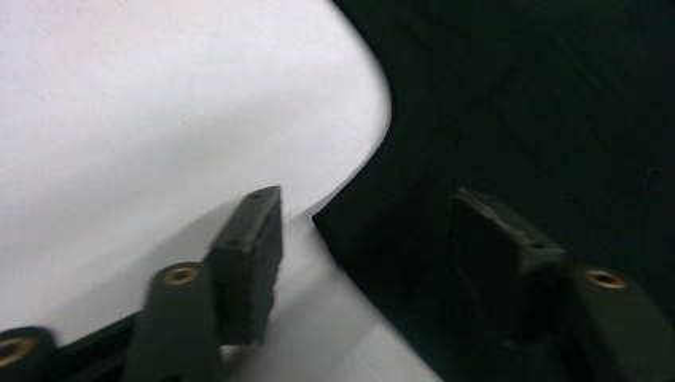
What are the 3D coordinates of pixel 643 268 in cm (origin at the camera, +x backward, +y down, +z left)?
(-13.7, 3.1, -12.4)

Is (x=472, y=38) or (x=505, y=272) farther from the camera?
(x=472, y=38)

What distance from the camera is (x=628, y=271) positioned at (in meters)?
0.13

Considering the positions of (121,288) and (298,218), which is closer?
(121,288)

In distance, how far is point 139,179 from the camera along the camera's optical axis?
107mm

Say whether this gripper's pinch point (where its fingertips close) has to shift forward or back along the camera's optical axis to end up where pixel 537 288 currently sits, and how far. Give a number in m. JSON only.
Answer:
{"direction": "back", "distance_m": 0.043}

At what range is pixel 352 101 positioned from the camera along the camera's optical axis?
0.14m

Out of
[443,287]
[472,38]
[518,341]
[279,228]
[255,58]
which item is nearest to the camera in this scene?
[518,341]

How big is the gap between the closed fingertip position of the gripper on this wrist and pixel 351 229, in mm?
9

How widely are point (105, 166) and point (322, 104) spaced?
0.08 metres

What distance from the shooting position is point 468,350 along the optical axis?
10.7 cm

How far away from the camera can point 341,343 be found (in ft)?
0.33

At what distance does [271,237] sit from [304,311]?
33mm

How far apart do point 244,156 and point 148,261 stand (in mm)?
44

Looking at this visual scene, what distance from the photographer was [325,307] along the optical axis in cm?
10.3

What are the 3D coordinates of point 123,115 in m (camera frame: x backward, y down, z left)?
(-0.116, -0.025, 0.072)

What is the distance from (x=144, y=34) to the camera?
5.23 inches

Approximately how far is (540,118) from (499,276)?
118 mm

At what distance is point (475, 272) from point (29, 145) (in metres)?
0.13

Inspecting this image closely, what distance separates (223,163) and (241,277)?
0.200 feet

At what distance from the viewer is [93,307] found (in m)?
0.09

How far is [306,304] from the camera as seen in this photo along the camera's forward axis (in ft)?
0.34

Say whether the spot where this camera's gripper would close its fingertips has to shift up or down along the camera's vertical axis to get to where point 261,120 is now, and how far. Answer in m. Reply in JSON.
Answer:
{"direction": "up", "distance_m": 0.033}

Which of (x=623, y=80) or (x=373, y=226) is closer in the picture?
(x=373, y=226)

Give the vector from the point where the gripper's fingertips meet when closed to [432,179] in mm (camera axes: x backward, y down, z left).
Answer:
(-19, -11, -26)

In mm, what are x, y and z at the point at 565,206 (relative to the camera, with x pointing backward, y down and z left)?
(-142, 7, -96)

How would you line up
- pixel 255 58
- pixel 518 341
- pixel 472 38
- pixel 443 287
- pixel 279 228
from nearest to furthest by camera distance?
pixel 518 341 < pixel 279 228 < pixel 443 287 < pixel 255 58 < pixel 472 38
